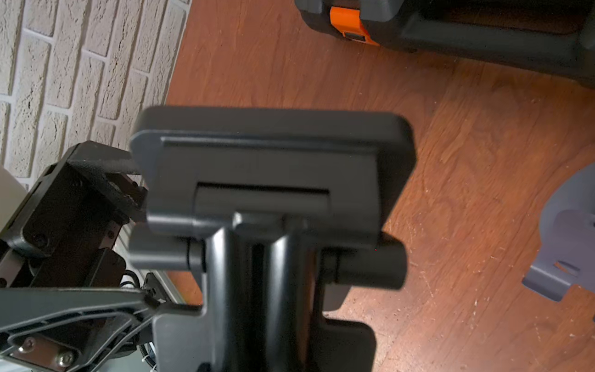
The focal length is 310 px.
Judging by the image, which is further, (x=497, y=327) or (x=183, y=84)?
(x=183, y=84)

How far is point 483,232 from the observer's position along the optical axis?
269mm

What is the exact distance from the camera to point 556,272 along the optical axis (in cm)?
21.3

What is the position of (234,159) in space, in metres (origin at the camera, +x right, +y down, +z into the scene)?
(-0.014, -0.005, 0.065)

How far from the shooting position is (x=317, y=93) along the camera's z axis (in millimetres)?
382

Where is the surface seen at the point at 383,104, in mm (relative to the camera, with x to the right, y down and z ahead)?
(83, -75, 331)

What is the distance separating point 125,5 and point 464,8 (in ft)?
1.928

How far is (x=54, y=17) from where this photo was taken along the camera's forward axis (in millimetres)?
510

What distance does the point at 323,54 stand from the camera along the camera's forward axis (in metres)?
0.382

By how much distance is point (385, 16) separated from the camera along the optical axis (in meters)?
0.263

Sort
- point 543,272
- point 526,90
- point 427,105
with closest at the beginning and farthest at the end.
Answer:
point 543,272, point 526,90, point 427,105

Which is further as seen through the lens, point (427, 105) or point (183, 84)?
point (183, 84)

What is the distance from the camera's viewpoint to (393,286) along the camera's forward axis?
0.078 m

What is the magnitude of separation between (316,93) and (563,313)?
0.288 metres

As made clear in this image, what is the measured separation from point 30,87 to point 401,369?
710 millimetres

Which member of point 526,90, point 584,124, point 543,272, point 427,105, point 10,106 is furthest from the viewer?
point 10,106

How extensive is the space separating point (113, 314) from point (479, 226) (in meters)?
0.271

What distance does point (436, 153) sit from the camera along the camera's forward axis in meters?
0.297

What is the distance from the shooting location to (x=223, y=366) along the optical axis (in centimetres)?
7.1

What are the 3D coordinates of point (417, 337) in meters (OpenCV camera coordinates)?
(0.106, 0.129, 0.289)

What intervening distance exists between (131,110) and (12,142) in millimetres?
227

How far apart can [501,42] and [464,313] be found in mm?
191
